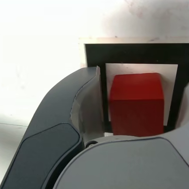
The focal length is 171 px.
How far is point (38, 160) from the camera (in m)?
0.06
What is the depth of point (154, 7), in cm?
12.4
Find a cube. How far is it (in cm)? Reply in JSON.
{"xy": [136, 104], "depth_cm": 12.3}
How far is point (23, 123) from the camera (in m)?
0.22
